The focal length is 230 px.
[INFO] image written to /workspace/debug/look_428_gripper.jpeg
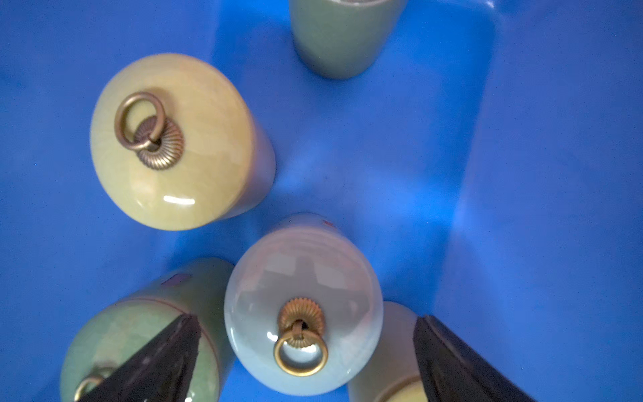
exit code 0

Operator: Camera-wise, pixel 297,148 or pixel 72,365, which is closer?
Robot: pixel 72,365
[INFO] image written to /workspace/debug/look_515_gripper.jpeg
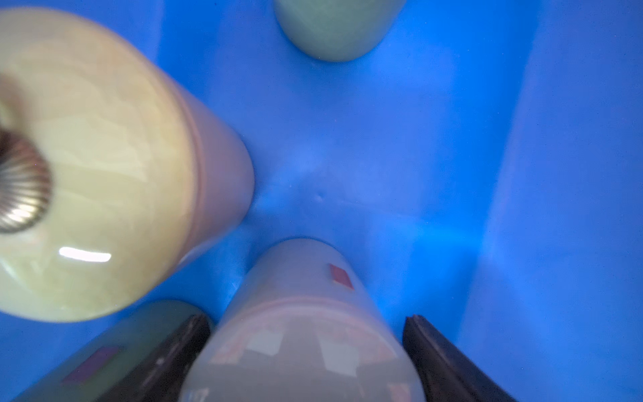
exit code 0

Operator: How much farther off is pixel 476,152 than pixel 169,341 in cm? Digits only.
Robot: 7.2
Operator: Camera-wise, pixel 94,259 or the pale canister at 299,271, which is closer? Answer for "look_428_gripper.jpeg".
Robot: pale canister at 299,271
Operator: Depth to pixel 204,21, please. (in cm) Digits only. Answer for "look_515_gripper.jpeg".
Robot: 14.2
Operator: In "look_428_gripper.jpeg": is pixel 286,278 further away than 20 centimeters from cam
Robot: no
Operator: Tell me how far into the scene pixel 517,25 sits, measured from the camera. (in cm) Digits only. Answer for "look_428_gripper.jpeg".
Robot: 16.8
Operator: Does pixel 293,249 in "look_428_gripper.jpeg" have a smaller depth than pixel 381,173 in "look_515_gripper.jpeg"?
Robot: yes
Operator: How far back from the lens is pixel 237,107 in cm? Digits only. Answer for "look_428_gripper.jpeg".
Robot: 11.2
